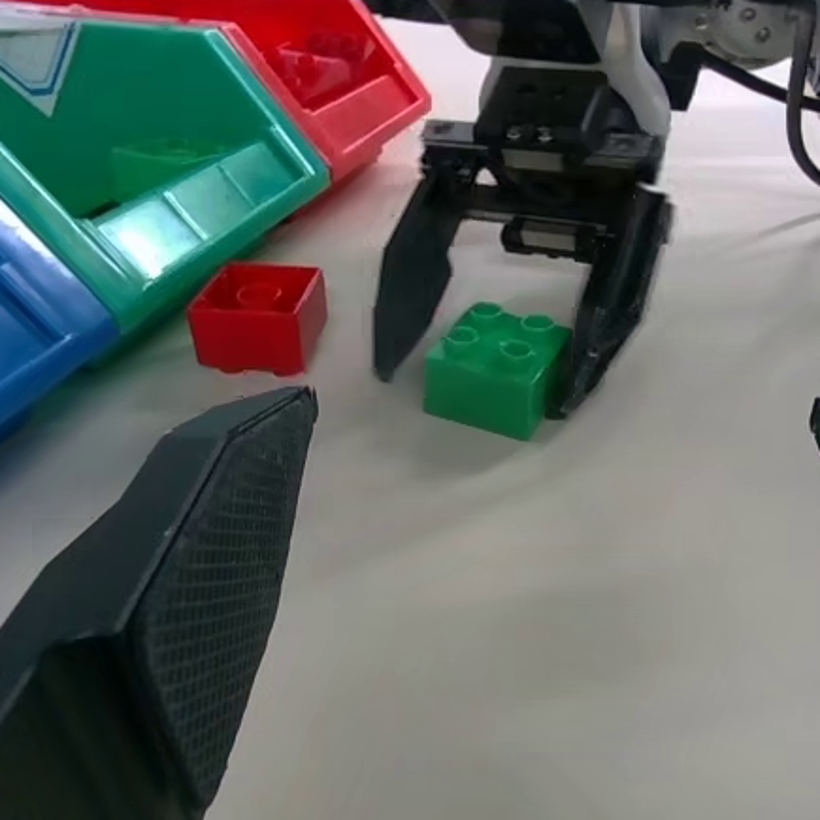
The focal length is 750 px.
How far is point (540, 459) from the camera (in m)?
0.199
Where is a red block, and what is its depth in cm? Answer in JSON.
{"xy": [257, 319], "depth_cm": 21.3}
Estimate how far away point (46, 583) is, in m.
0.060
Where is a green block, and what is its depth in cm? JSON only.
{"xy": [491, 372], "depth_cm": 19.8}
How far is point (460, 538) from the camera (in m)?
0.175
